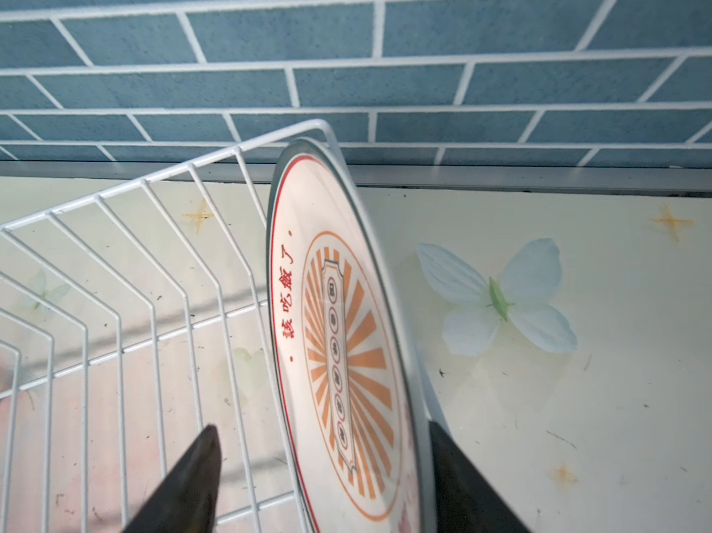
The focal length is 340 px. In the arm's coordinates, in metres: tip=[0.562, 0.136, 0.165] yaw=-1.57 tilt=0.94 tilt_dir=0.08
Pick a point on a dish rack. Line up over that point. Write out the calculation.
Dish rack: pixel (3, 360)
Spot straight below the gripper: (327, 437)
Gap right in the picture: about -0.269 m
Gap up in the picture: about 0.052 m
Picture right, in the arm's axes = (cos(yaw), sin(yaw)) = (cos(-1.57), sin(-1.57)) = (0.001, -1.000)
Picture up, in the arm's axes = (-sin(yaw), cos(yaw)) = (1.000, 0.001)
Move = gap right * picture right + gap up * picture up = -0.269 * (0.001, -1.000) + 0.052 * (1.000, 0.001) = (0.052, 0.269) m
Goal = tip + move = (0.562, 0.136) + (0.052, 0.269) = (0.614, 0.405) m
Distance to move = sqrt(0.052^2 + 0.269^2) = 0.274 m
Lined up before moving (within 0.02 m)? 0.274 >= 0.02, so no
